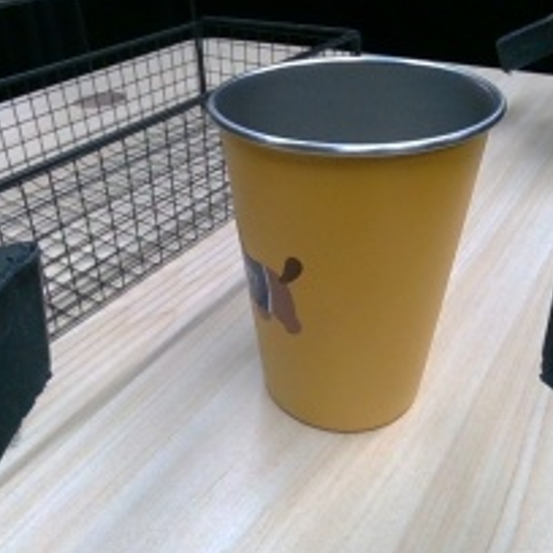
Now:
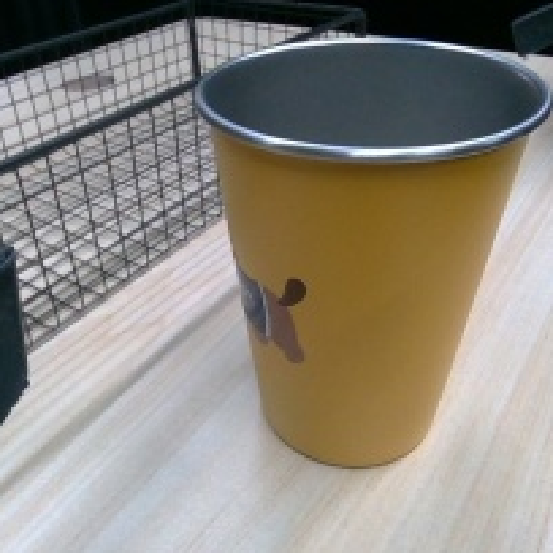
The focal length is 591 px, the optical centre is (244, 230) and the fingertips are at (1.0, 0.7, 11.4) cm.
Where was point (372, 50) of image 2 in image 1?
[359, 66]
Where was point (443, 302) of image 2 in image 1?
[419, 277]
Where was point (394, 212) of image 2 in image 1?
[374, 197]
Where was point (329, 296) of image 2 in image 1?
[322, 273]
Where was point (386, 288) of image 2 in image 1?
[369, 264]
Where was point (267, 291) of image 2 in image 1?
[269, 270]
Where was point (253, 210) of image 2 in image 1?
[257, 199]
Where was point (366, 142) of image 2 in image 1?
[352, 140]
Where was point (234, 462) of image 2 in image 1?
[240, 428]
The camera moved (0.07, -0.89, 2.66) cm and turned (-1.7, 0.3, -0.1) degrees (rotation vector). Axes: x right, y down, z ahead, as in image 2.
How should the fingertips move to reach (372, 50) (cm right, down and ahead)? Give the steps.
Same point in image 1: (359, 66)
Lens distortion: small
Corrected for the turn = (359, 66) rotated by (1.7, -0.3, 0.1) degrees = (357, 47)
Shift in x = 357 − 372 = -15 px
Pixels from centre = 357 − 244 = 113 px
Depth = (focal length × move right − pixels from centre × move ahead) / shift = (591 × 0.07 − 113 × 2.66) / (-15) = (41.37 − 300.58) / (-15) = -259.21 / (-15) = 17.3 cm
Right of the camera = (x − centre x) × depth / focal length = (372 − 244) × 17.3 / 591 = 3.7 cm
Down from the camera = (y − centre y) × depth / focal length = (50 − 230) × 17.3 / 591 = -5.3 cm
From the fingertips = (right, down, depth) − fingertips = (3.7, -5.3, 17.3) − (1.0, 0.7, 11.4) = (2.7, -6.0, 5.9) cm
Would closing now pinch that exact spot? no
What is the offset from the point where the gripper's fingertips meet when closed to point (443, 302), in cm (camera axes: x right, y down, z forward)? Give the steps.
Same point in image 1: (419, 277)
Lens distortion: small
Corrected for the turn = (419, 277) rotated by (1.7, -0.3, 0.1) degrees = (415, 260)
Shift in y = 260 − 302 = -42 px
Pixels from centre = 260 − 230 = 30 px
Depth = (focal length × move down − pixels from centre × move ahead) / shift = (591 × (-0.89) − 30 × 2.66) / (-42) = (-525.99 − 79.8) / (-42) = -605.79 / (-42) = 14.4 cm
Right of the camera = (x − centre x) × depth / focal length = (443 − 244) × 14.4 / 591 = 4.8 cm
Down from the camera = (y − centre y) × depth / focal length = (302 − 230) × 14.4 / 591 = 1.8 cm
From the fingertips = (right, down, depth) − fingertips = (4.8, 1.8, 14.4) − (1.0, 0.7, 11.4) = (3.8, 1.1, 3.0) cm
Would closing now pinch that exact spot? no
